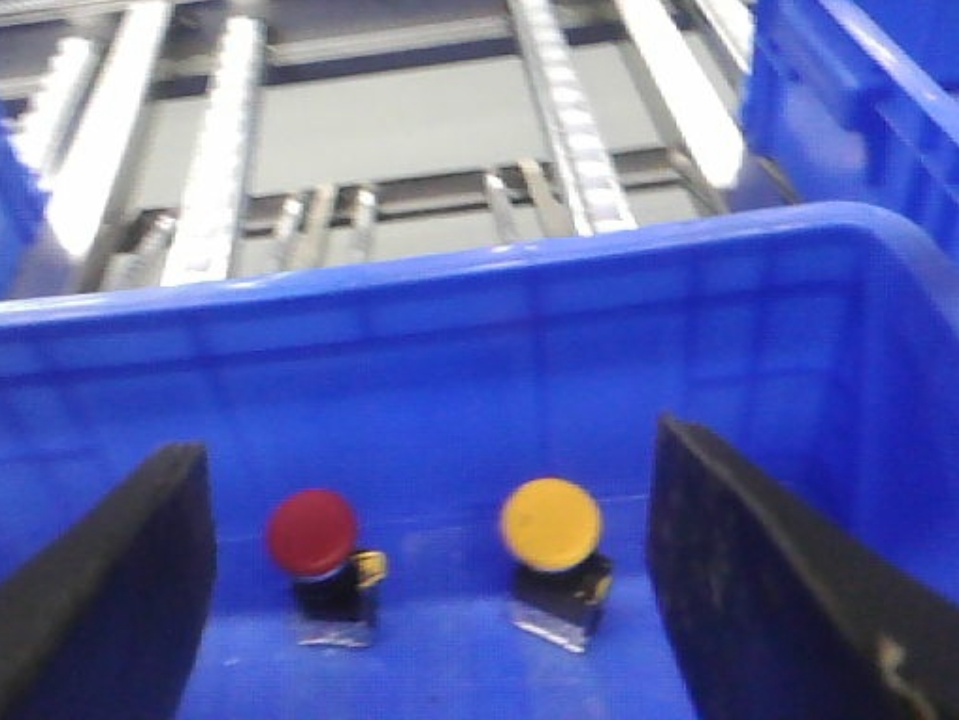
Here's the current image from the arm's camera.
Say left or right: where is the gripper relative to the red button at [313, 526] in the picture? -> right
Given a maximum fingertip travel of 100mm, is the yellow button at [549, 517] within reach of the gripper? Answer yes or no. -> no
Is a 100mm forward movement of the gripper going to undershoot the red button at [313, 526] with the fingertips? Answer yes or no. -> yes
